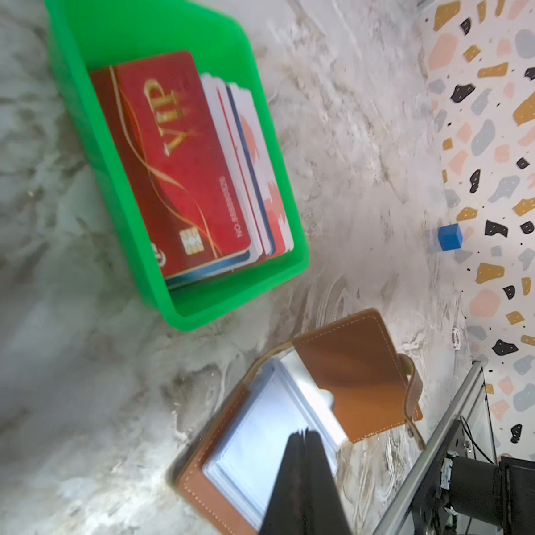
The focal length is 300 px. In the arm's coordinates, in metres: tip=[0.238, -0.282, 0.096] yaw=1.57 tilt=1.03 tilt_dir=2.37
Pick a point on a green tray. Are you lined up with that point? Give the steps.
Green tray: pixel (158, 28)
Going straight down, the gripper lands at: (166, 414)
Offset right in the picture ≈ -0.033 m
Offset up in the picture ≈ 0.166 m
Picture right, in the arm's axes = (cos(yaw), sin(yaw)) = (cos(1.57), sin(1.57)) = (0.001, 1.000)
Picture up, in the arm's axes = (-sin(yaw), cos(yaw)) = (-1.000, 0.001)
Move = offset right × picture right + offset up × picture up = -0.033 × (0.001, 1.000) + 0.166 × (-1.000, 0.001) = (-0.166, -0.033) m
New position = tip + move = (0.238, -0.282) + (-0.166, -0.033) = (0.072, -0.315) m
Length of the move = √((-0.166)² + (-0.033)²) = 0.169 m
Lined up (within 0.02 m)? 0.169 ≥ 0.02, so no
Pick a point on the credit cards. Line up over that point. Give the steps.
Credit cards: pixel (182, 162)
Going straight down, the gripper lands at: (166, 414)
Offset right in the picture ≈ -0.018 m (measured in the arm's xy plane; from this camera angle, the point appears right of the landing spot)
Offset up in the picture ≈ 0.109 m
Picture right, in the arm's axes = (cos(yaw), sin(yaw)) = (cos(1.57), sin(1.57)) = (0.001, 1.000)
Picture up, in the arm's axes = (-sin(yaw), cos(yaw)) = (-1.000, 0.001)
Move = offset right × picture right + offset up × picture up = -0.018 × (0.001, 1.000) + 0.109 × (-1.000, 0.001) = (-0.109, -0.018) m
New position = tip + move = (0.238, -0.282) + (-0.109, -0.018) = (0.129, -0.300) m
Length of the move = √((-0.109)² + (-0.018)²) = 0.110 m
Lined up before moving (within 0.02 m)? 0.110 ≥ 0.02, so no
